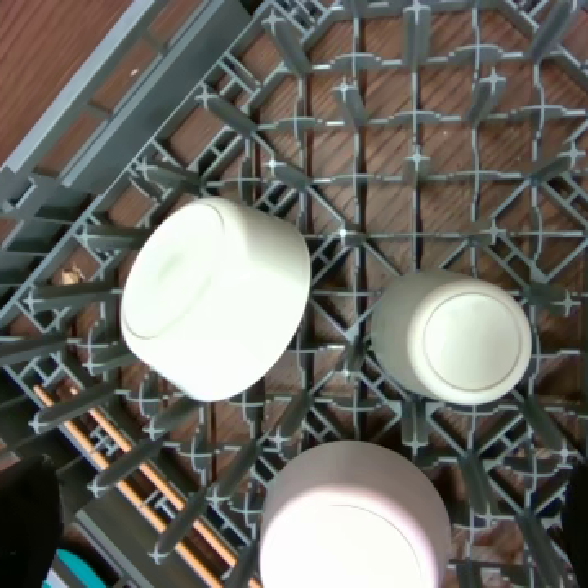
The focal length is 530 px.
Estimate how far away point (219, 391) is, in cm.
28.0
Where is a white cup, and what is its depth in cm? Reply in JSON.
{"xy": [214, 293], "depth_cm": 26.2}
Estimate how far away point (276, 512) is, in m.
0.297
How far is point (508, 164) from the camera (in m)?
0.345
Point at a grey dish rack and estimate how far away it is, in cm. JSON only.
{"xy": [0, 365], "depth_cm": 37.1}
